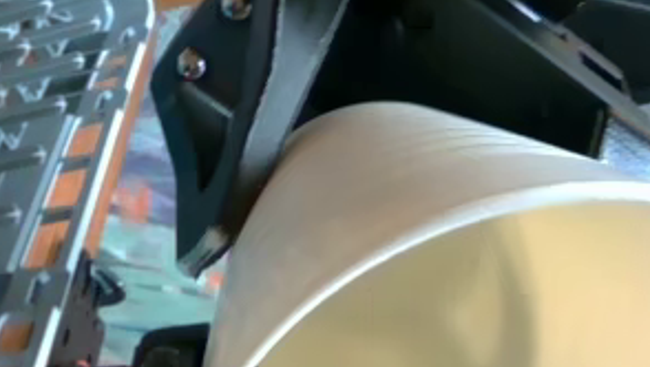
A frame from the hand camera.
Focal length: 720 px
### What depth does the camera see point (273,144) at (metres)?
0.132

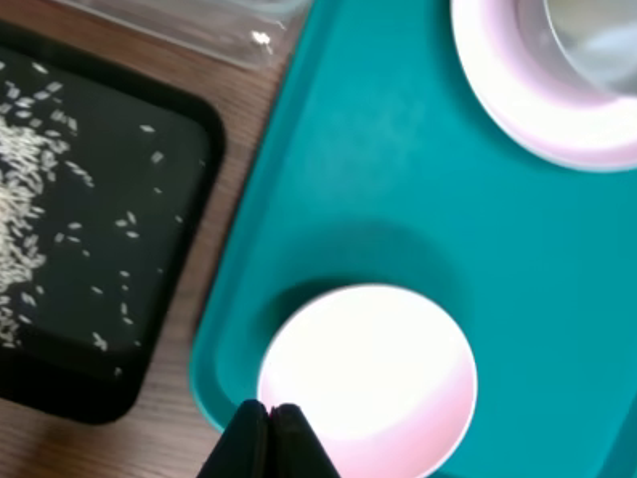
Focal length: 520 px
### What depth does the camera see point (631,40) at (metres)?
0.292

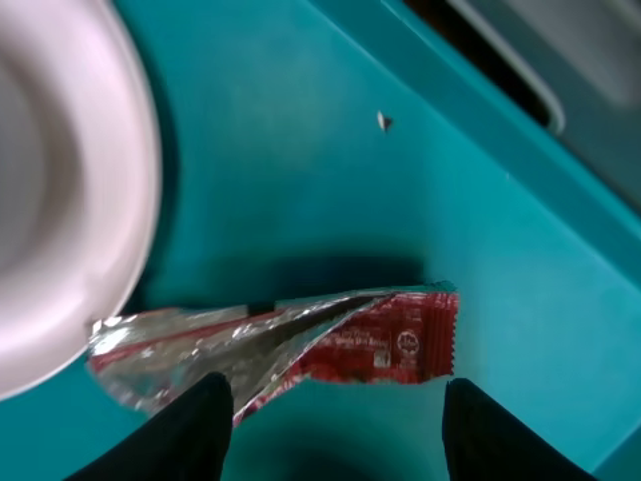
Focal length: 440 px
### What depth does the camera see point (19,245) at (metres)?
0.162

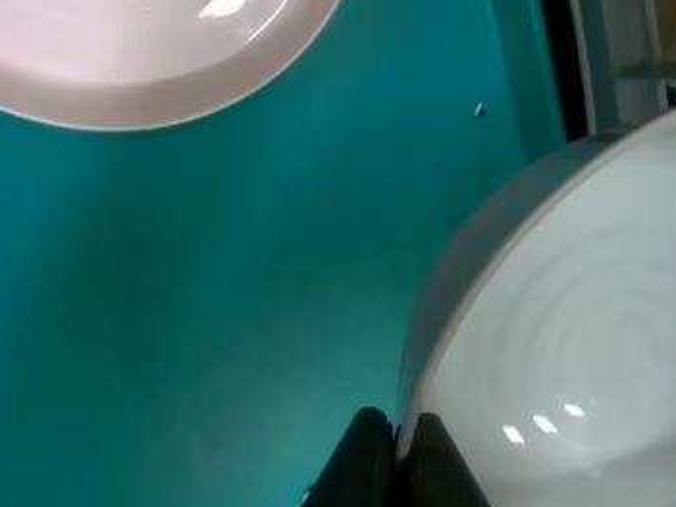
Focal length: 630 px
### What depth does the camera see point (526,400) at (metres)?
0.127

